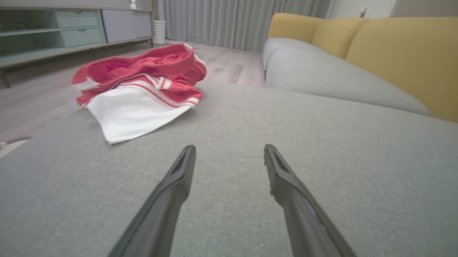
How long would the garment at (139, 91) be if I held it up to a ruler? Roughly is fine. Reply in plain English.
Roughly 214mm.
